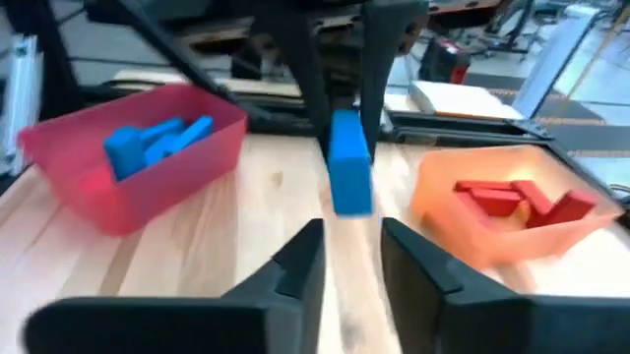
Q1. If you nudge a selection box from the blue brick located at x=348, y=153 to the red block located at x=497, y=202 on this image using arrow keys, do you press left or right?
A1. right

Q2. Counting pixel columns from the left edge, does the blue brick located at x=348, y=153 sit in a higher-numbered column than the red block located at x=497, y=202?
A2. no

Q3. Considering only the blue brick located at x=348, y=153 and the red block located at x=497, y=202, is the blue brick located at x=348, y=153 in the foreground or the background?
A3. the foreground

